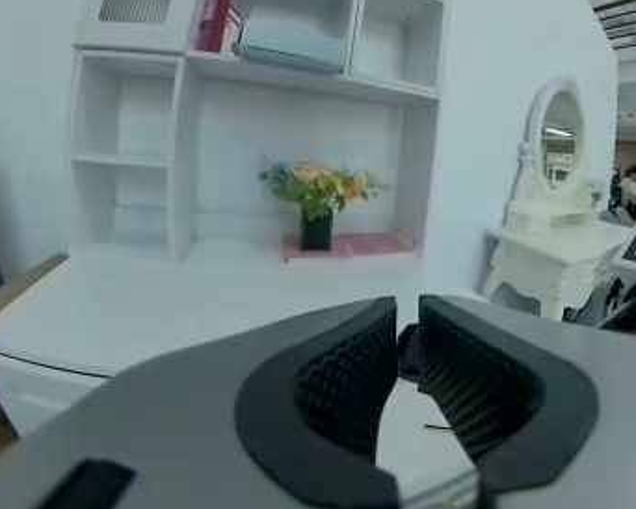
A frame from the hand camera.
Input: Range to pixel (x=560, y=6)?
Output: roughly 30.4 inches
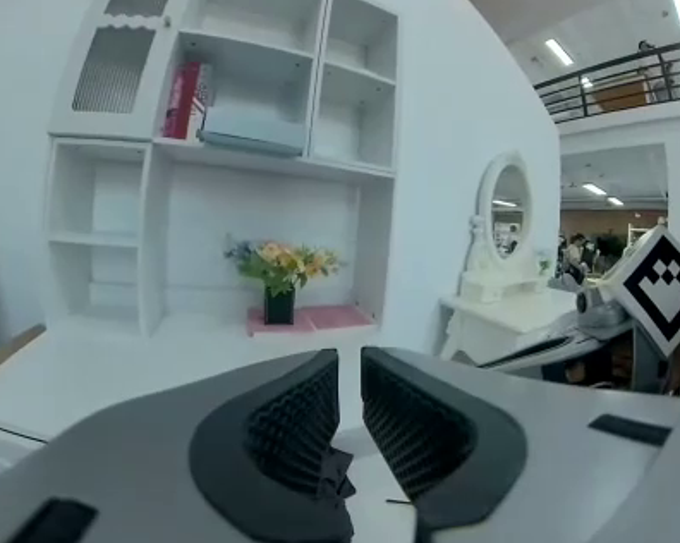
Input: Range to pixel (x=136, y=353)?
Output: roughly 20.9 inches
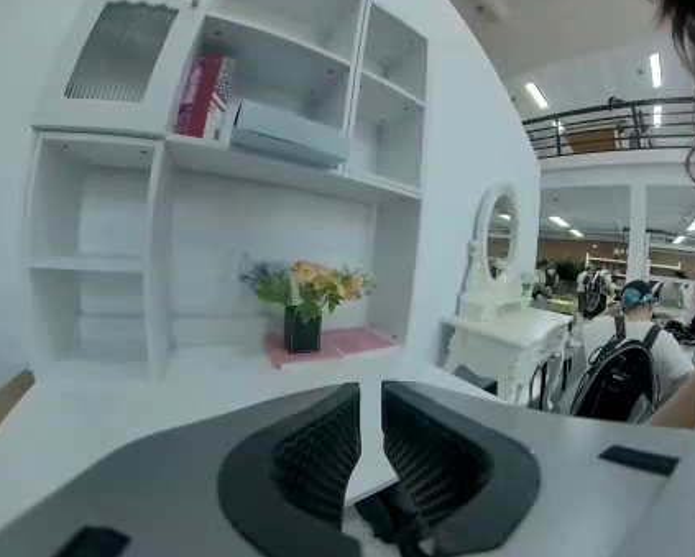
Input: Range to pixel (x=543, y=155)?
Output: roughly 137.1 inches
